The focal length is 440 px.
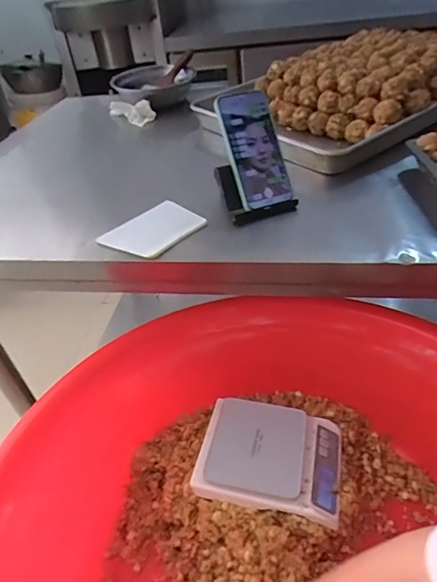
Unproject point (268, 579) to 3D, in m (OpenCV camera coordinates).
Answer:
(0.059, 0.338, 0.513)

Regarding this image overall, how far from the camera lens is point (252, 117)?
1.952ft

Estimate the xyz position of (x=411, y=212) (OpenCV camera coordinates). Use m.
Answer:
(0.270, -0.110, 0.613)

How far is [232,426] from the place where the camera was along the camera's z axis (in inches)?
24.27

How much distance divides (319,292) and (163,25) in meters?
1.37

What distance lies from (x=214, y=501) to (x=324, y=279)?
31.4 cm

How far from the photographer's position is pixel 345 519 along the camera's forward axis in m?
0.55

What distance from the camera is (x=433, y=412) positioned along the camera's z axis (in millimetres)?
588

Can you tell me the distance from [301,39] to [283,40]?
0.231 feet

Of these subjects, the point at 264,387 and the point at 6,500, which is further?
the point at 264,387

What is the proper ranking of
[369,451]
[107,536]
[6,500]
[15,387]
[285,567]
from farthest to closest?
[15,387]
[369,451]
[107,536]
[285,567]
[6,500]

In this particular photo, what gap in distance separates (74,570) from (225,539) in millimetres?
185

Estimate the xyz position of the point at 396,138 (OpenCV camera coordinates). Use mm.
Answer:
(321, -276, 791)

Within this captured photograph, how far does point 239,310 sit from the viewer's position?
0.65 metres

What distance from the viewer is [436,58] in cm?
77.3

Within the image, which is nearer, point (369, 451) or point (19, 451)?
point (19, 451)

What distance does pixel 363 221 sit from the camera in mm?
624

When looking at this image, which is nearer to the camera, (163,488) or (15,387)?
(163,488)

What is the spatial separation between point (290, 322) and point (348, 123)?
390 mm

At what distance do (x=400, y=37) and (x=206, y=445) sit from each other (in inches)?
35.39

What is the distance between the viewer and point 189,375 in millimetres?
678

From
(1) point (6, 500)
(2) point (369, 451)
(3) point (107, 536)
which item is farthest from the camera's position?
(2) point (369, 451)

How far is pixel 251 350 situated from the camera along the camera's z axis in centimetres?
68.2
